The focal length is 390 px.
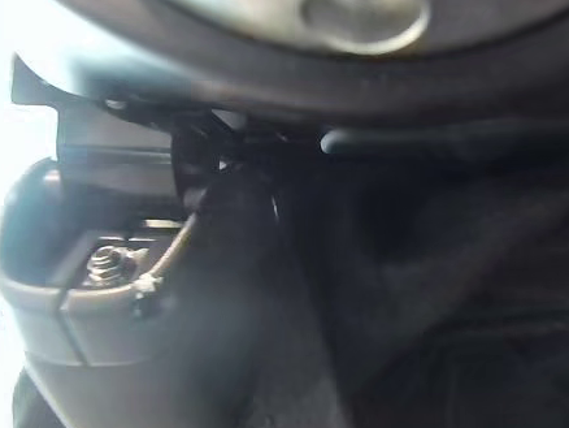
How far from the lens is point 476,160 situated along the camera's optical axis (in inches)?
2.58

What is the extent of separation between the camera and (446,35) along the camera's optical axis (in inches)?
1.59

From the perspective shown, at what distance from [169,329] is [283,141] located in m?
0.030

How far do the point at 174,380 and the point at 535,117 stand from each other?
59 mm

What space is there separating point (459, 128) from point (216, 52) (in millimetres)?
34

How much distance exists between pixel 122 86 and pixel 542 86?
0.163 ft

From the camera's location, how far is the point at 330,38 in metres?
0.042

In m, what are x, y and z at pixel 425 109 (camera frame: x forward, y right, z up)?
(0.046, 0.017, 0.013)

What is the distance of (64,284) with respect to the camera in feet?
0.160

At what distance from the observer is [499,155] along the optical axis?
0.065 meters

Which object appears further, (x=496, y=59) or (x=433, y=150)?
(x=433, y=150)

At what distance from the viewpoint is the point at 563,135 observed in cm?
5.7

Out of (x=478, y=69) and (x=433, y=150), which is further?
(x=433, y=150)

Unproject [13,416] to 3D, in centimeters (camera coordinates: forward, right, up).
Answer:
(11.9, -7.5, -5.7)

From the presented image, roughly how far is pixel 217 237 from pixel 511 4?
42 mm

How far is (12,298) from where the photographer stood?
0.152 ft

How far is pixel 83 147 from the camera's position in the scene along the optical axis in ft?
0.172

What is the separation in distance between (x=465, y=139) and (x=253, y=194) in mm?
35

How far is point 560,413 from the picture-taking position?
0.202 feet

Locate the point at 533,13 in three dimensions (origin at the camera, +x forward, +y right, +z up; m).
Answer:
(0.038, 0.026, 0.021)
